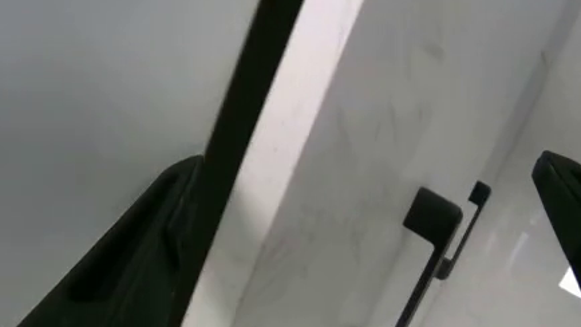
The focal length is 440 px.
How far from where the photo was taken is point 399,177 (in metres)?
0.187

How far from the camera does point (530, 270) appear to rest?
0.617m

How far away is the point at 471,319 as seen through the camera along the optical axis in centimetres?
60.1

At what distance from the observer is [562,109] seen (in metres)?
0.584

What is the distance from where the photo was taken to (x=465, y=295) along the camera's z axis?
24.04 inches
